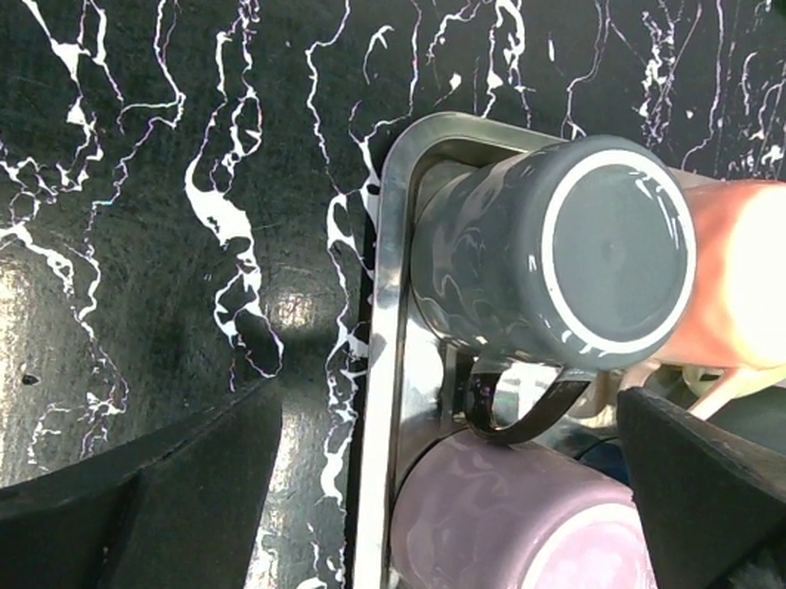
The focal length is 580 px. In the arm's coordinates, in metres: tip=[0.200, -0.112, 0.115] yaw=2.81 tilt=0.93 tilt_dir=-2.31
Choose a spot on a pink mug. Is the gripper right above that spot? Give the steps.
Pink mug: pixel (534, 567)
Where the gripper would land: (334, 357)
Gap right in the image ≈ 0.043 m
Gap up in the image ≈ -0.063 m
Image right, in the arm's axes = (cos(yaw), sin(yaw)) = (cos(2.81), sin(2.81)) = (-0.946, 0.326)
Image up, in the arm's axes = (-sin(yaw), cos(yaw)) = (-0.326, -0.946)
Move = gap right × image right + gap up × image up = 0.043 × (-0.946, 0.326) + (-0.063) × (-0.326, -0.946) = (-0.020, 0.074) m
Goal = tip + move = (0.200, -0.112) + (-0.020, 0.074) = (0.180, -0.038) m
Length of the move = √((-0.020)² + 0.074²) = 0.077 m
Lined up (within 0.02 m)? 0.077 ≥ 0.02, so no
